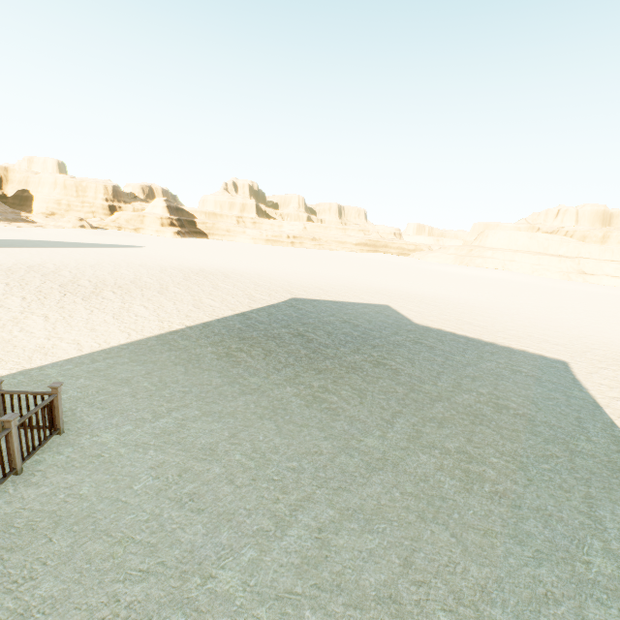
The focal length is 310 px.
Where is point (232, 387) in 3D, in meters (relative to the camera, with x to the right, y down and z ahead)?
(-2.07, 2.07, 8.22)

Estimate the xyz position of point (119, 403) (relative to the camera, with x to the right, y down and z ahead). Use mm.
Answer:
(-4318, 2120, 7031)

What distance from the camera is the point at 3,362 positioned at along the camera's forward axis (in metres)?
8.28

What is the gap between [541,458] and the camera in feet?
21.8

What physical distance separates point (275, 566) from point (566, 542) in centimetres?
441

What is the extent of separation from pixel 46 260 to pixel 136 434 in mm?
27107

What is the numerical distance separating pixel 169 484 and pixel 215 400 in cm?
262

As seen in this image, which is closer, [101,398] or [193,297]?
[101,398]

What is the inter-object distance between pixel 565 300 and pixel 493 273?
84.3 ft

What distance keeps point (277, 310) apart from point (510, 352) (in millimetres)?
11252

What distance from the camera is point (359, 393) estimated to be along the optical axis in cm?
863

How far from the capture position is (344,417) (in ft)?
24.4

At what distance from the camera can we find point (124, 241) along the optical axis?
168 feet

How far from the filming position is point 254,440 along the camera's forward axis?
247 inches

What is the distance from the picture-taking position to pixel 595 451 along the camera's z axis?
7.09 m

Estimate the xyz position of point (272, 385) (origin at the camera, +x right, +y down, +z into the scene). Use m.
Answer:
(-1.04, 2.09, 8.61)

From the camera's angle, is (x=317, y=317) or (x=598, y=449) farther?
(x=317, y=317)

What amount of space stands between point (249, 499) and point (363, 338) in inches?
371

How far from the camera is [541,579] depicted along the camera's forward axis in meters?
4.13

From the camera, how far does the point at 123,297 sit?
1611cm

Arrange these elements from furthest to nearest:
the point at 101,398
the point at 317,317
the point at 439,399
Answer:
the point at 317,317
the point at 439,399
the point at 101,398

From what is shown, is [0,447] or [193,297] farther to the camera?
[193,297]

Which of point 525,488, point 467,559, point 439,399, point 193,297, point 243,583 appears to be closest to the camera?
point 243,583
